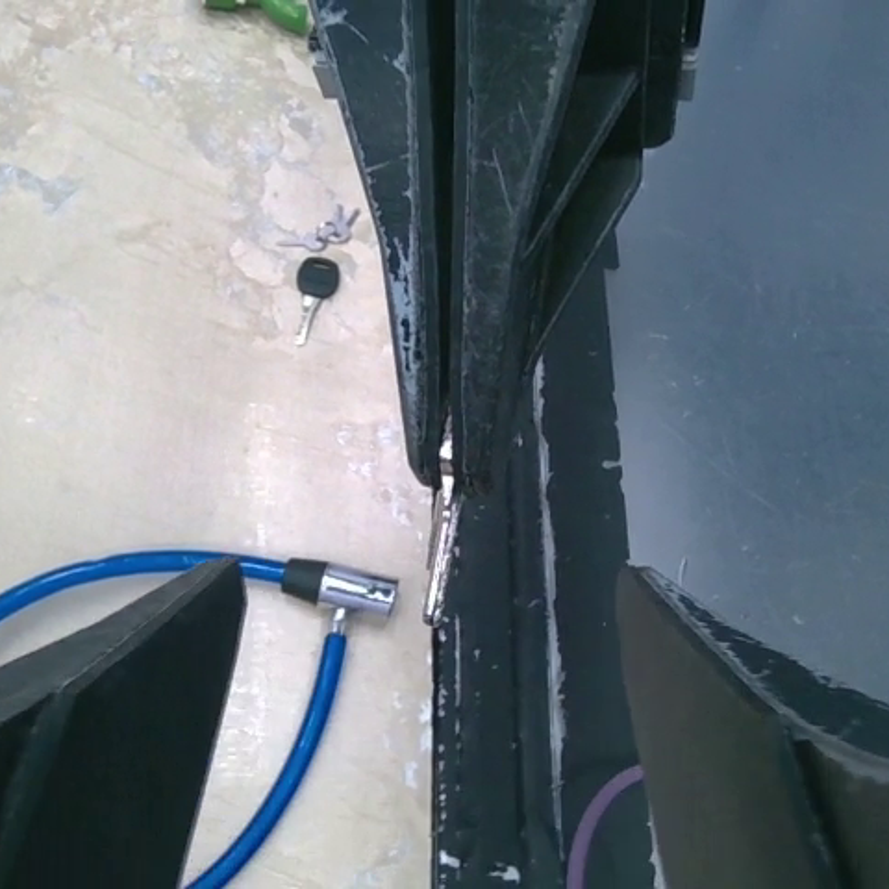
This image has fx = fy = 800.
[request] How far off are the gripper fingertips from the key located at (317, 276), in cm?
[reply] 39.8
